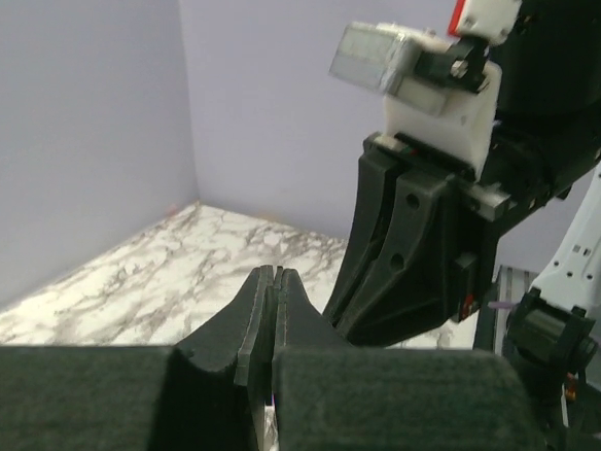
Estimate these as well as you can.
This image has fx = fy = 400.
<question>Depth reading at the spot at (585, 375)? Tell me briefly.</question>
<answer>55.9 cm, roughly.</answer>
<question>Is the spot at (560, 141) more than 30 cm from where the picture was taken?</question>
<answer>No.</answer>
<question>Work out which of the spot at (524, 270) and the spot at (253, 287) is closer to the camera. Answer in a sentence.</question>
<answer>The spot at (253, 287) is nearer the lens.</answer>
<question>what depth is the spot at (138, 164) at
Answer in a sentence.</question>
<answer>It's roughly 87.1 cm from the lens.</answer>
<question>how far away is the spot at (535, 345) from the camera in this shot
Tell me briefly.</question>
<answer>46.7 cm from the camera.</answer>
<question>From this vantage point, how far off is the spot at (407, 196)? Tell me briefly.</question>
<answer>Somewhere near 18.5 cm.</answer>
